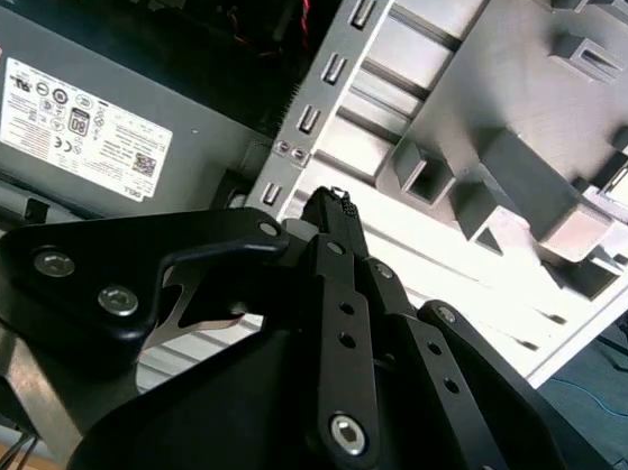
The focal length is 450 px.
In this picture, how far from the camera is pixel (447, 89) in cm? Digits only.
33.6
Can you tell me whether pixel (205, 196) or pixel (494, 257) is closer to the camera?
pixel (205, 196)
What margin of depth does pixel (591, 185) have over pixel (309, 261) in cm? Digits only.
23.9
How far off is pixel (2, 91) from whoever took this picture in cm? Digits only.
19.8
